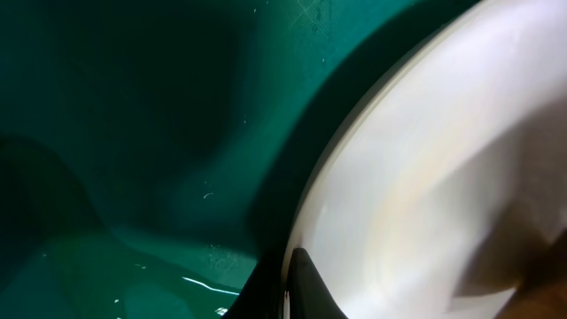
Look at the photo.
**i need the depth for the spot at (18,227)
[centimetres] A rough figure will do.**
Roughly 8 cm.

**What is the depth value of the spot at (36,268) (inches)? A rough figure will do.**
Roughly 3 in.

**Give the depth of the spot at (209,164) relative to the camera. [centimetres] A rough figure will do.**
Roughly 8 cm.

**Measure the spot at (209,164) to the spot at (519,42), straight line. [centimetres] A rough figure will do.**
Roughly 10 cm.

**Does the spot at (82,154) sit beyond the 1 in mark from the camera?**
Yes.

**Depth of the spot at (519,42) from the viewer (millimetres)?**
Roughly 85 mm.

